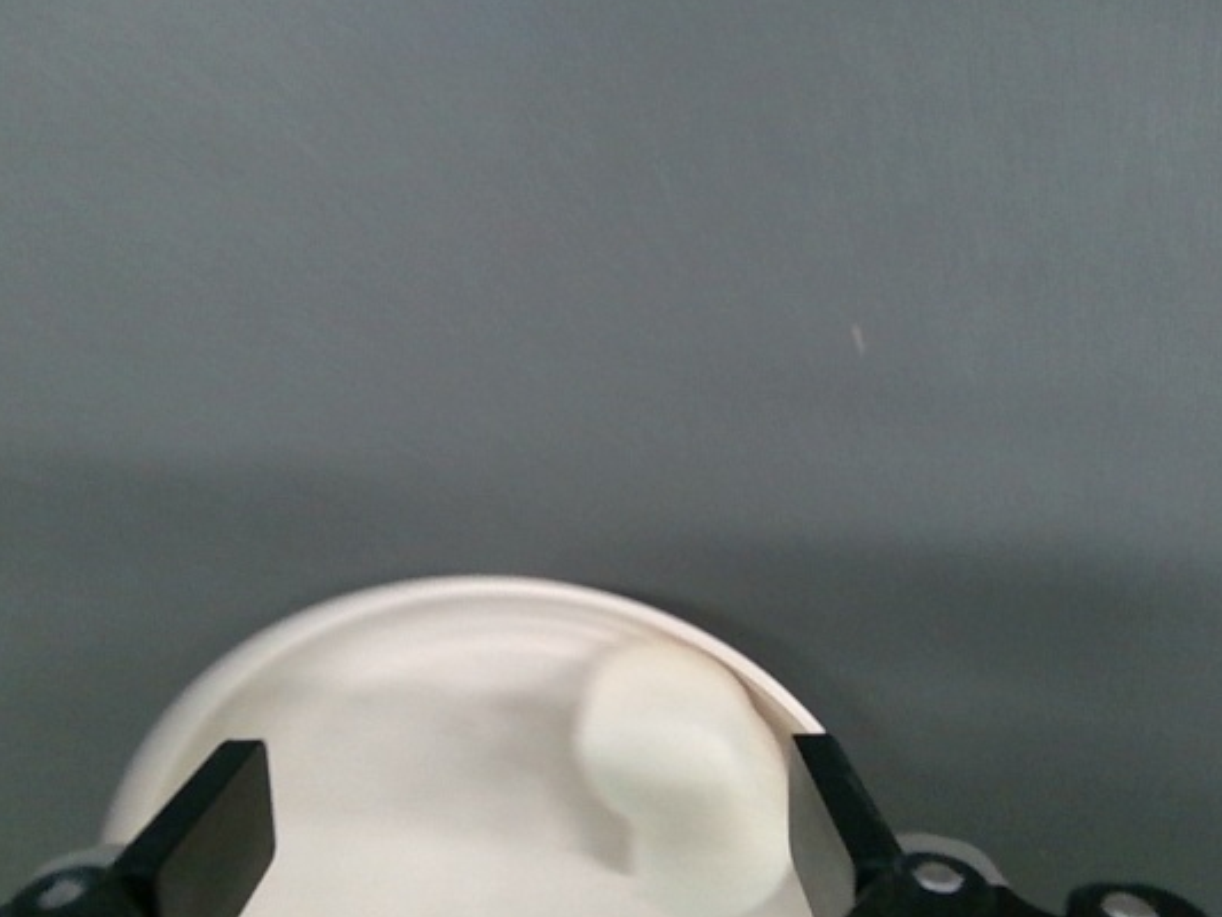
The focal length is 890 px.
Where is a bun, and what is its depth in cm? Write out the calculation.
Position in the image: (679, 782)
Opposite edges: (622, 649), (756, 905)
Size in pixels = √((756 − 622)² + (905 − 649)²) = 289 px
Actual size ≈ 6.8 cm
Depth = focal length × actual size ÷ size in pixels = 890 × 6.8 ÷ 289 = 20.9 cm
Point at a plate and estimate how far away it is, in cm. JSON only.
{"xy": [423, 819], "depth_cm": 24.1}
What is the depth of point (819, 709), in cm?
23.5
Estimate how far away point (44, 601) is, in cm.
24.1
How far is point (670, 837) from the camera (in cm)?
20.9
